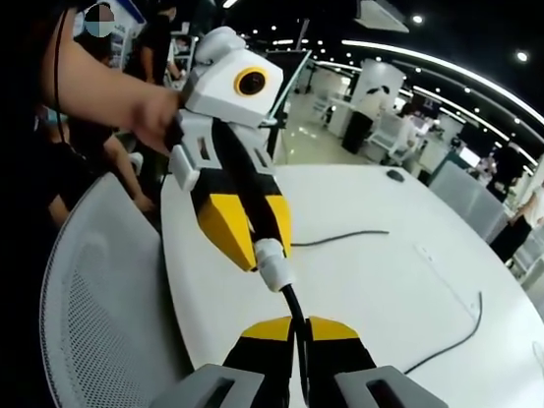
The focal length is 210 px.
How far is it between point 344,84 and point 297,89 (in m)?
1.310

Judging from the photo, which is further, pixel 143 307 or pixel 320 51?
pixel 320 51

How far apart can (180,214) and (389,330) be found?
1.533 feet

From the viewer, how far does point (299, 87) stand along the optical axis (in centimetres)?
513.3

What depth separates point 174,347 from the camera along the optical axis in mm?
217

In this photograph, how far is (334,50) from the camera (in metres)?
4.586

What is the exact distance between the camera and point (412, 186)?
0.855 meters

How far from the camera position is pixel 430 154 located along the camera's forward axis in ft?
12.738

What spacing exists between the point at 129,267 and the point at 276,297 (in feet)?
0.768

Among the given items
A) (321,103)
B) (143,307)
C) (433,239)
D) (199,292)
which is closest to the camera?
(143,307)

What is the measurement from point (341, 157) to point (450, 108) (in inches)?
175.84

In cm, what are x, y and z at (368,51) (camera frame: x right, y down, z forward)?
(244.6, -422.5, 407.2)

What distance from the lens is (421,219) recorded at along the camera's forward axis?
606mm

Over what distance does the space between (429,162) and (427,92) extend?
94.81 inches

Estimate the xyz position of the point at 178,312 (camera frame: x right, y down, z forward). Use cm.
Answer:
(-14.1, 15.4, 25.3)

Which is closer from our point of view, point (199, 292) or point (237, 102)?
point (237, 102)

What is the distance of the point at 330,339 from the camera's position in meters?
0.072

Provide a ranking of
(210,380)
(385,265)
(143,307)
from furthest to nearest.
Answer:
(385,265) > (143,307) > (210,380)

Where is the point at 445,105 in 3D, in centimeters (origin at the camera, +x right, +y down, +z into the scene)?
(480.9, -297.5, 390.0)

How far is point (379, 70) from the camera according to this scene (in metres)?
4.168

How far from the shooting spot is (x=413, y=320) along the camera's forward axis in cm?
28.7

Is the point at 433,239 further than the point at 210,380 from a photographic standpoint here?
Yes

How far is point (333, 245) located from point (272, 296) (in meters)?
0.189
